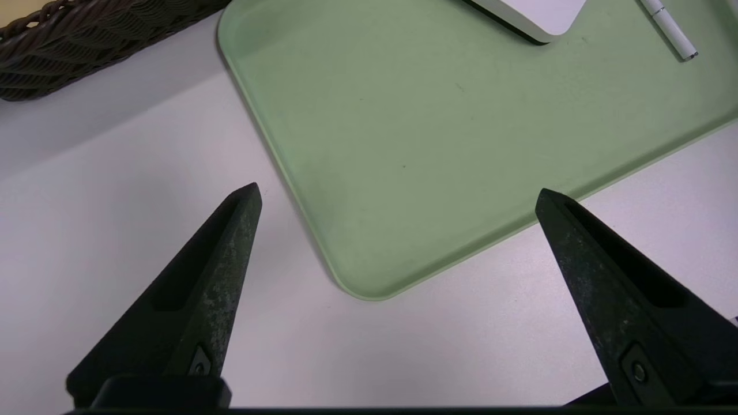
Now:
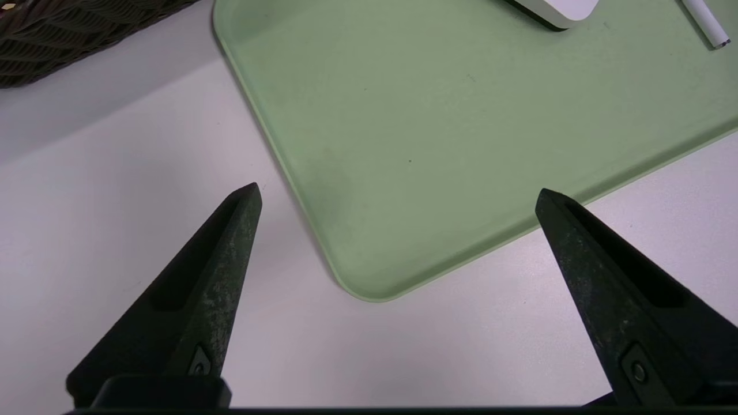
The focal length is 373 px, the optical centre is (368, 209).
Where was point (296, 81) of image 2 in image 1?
[295, 92]
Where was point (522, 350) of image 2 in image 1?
[514, 347]
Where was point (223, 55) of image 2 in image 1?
[227, 68]
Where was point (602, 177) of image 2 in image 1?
[585, 180]
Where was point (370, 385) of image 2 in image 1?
[368, 384]
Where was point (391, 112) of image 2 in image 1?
[385, 121]
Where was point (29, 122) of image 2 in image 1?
[40, 132]
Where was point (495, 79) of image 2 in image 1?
[482, 89]
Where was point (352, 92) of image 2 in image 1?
[348, 102]
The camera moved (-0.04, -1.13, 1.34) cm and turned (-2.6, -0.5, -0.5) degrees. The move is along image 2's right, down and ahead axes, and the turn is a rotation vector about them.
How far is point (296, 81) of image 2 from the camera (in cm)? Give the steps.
Match in image 1: (295, 92)
Lens distortion: small
Without the rotation = (295, 92) rotated by (2.6, 0.5, 0.5) degrees = (298, 73)
Disparity in y = 73 − 81 = -8 px, too small to triangulate
Estimated depth ≈ 28.5 cm
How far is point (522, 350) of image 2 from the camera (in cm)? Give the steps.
Match in image 1: (514, 347)
Lens distortion: small
Without the rotation = (514, 347) rotated by (2.6, 0.5, 0.5) degrees = (514, 330)
Disparity in y = 330 − 350 = -20 px
Pixels from centre = 330 − 209 = 121 px
Depth = (focal length × move down − pixels from centre × move ahead) ÷ disparity = (373 × (-1.13) − 121 × 1.34) ÷ (-20) = (-421.49 − 162.14) ÷ (-20) = -583.63 ÷ (-20) = 29.2 cm
